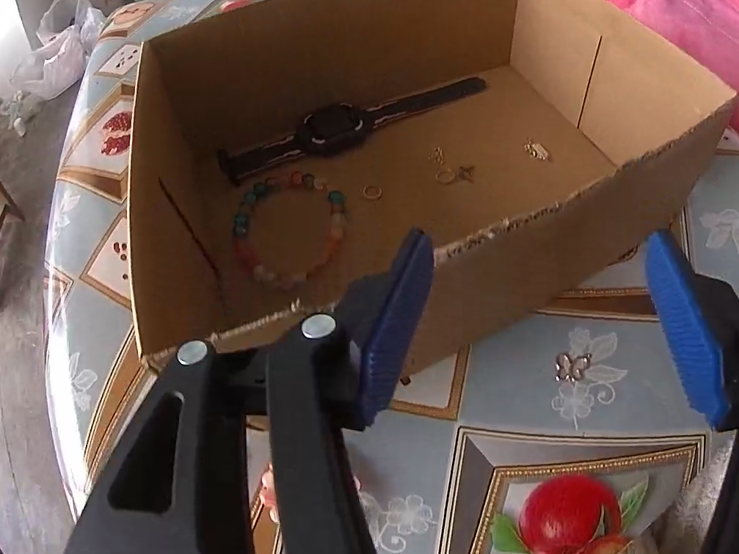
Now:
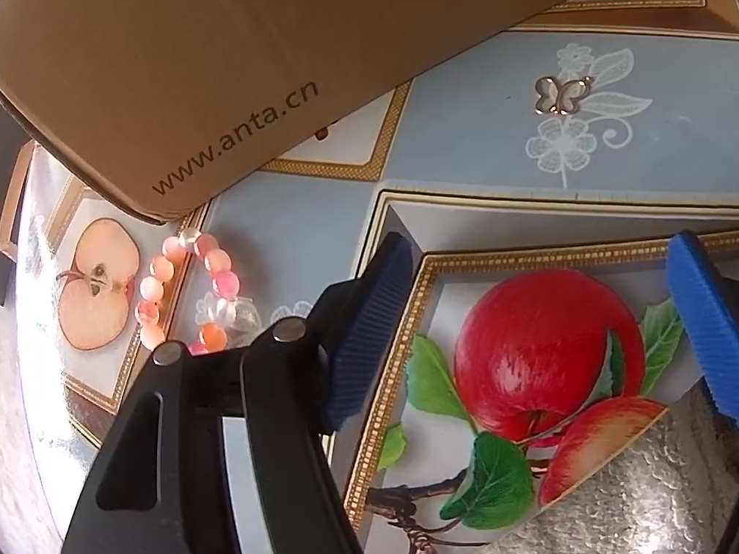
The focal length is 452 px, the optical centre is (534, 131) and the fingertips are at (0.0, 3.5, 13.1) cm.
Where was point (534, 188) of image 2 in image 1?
[558, 429]
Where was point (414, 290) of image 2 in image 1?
[491, 488]
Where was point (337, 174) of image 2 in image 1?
[426, 413]
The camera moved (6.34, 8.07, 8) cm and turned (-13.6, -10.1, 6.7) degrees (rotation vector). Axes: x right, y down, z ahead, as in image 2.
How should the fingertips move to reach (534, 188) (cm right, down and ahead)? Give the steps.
Match in image 1: (558, 429)
Lens distortion: too large to triangulate
Estimated depth ≈ 13.7 cm
Right of the camera = (x − centre x) × depth / focal length = (534 − 534) × 13.7 / 452 = 0.0 cm
Down from the camera = (y − centre y) × depth / focal length = (188 − 131) × 13.7 / 452 = 1.7 cm
Offset = (right, down, depth) − fingertips = (0.0, 1.7, 13.7) − (0.0, 3.5, 13.1) = (0.0, -1.8, 0.6) cm
Between the fingers? maybe
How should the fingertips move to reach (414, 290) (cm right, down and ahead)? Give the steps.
Match in image 1: (491, 488)
Lens distortion: significant, but it mostly cancels in the depth
Corrected for the turn = (491, 488) rotated by (13.6, 10.1, -6.7) degrees = (602, 338)
Parallax in x = 602 − 414 = 188 px
Pixels from centre = 602 − 534 = 68 px
Depth = (focal length × move right − pixels from centre × move ahead) / parallax = (452 × 6.34 − 68 × 8) / 188 = (2865.68 − 544) / 188 = 2321.68 / 188 = 12.3 cm
Right of the camera ≈ -3.5 cm
Down from the camera ≈ 4.7 cm
Offset = (right, down, depth) − fingertips = (-3.5, 4.7, 12.3) − (0.0, 3.5, 13.1) = (-3.5, 1.2, -0.8) cm
Between the fingers? maybe
